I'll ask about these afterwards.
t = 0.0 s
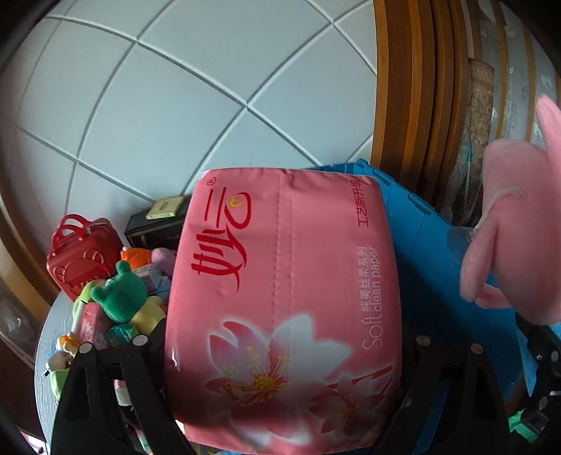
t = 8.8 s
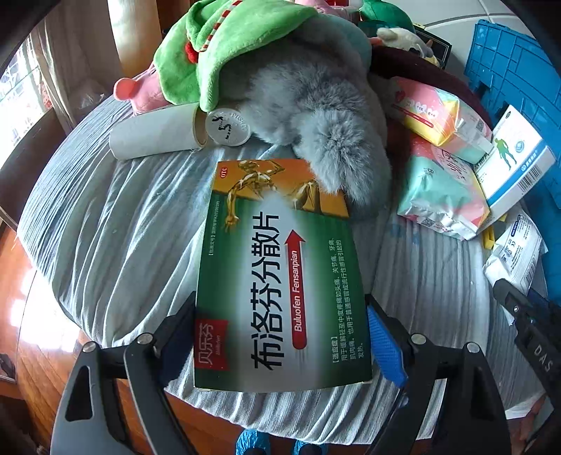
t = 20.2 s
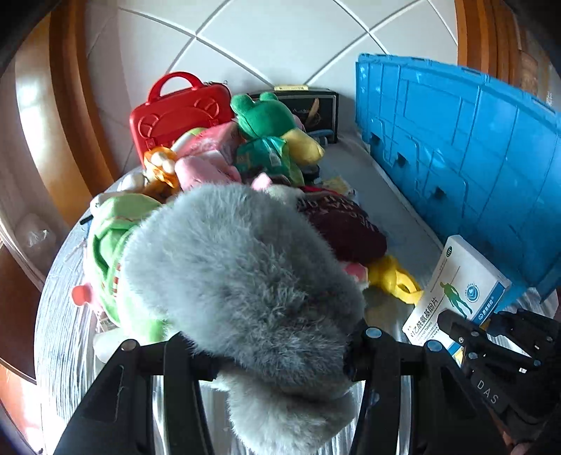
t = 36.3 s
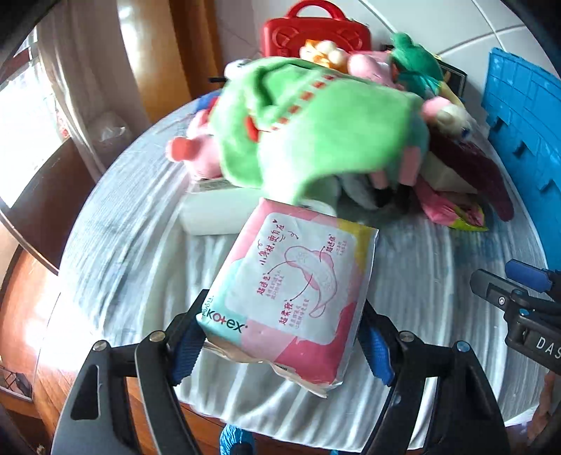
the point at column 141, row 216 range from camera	10.3 inches
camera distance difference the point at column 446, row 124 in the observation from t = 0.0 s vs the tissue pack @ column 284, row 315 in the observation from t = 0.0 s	18.9 inches
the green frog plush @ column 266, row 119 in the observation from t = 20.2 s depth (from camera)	12.9 inches
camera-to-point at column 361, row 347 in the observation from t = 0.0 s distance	2.7 inches
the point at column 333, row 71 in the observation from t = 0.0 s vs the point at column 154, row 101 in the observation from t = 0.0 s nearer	the point at column 154, row 101 in the observation from t = 0.0 s
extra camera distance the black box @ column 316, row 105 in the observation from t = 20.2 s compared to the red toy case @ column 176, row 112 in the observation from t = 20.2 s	4.1 inches
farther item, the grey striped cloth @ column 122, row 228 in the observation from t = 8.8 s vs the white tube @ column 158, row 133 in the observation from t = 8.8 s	the white tube
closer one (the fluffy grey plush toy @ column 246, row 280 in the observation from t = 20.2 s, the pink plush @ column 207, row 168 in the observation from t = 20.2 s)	the fluffy grey plush toy
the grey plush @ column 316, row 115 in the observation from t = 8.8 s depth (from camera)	4.6 inches
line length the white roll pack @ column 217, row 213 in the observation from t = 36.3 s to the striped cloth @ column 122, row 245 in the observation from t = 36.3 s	6.0 inches
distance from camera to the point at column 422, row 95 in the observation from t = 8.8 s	4.3 inches
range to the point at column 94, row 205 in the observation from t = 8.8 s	5.8 inches
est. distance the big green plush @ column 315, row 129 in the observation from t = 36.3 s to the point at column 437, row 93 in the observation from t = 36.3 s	11.2 inches
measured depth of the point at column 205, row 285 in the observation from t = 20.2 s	2.7 inches
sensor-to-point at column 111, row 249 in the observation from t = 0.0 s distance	19.4 inches
